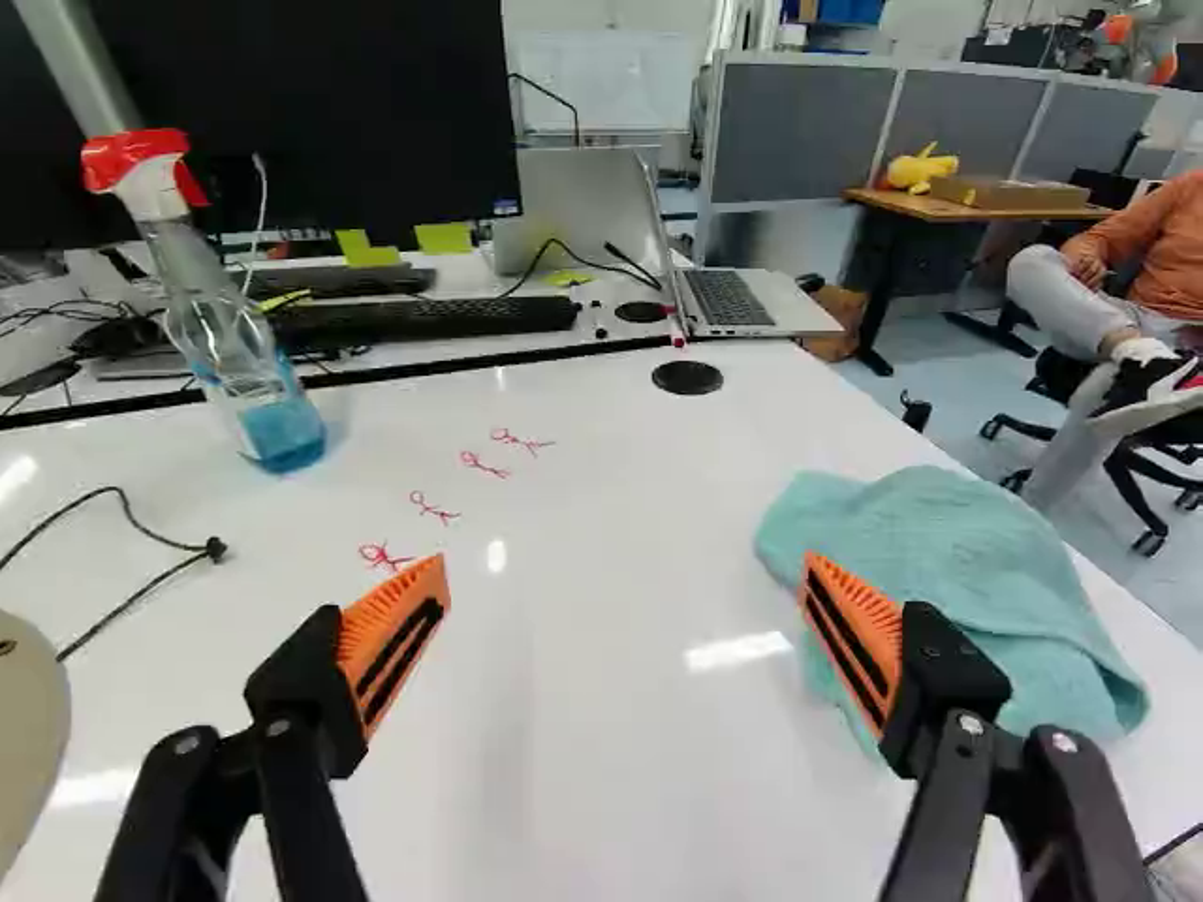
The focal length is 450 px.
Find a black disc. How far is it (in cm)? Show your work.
Location: (683, 376)
Edges: (653, 377), (722, 377)
Size in the image = 722 - 653 = 69 px
Physical size ≈ 8.8 cm
Depth = focal length * physical size / size in the image = 450 * 8.8 / 69 = 57.4 cm
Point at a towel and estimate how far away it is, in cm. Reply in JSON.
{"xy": [929, 534], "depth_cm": 28.6}
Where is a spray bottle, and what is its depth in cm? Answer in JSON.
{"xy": [218, 329], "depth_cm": 32.0}
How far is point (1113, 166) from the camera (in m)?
2.318
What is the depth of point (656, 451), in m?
0.452
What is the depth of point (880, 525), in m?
0.305
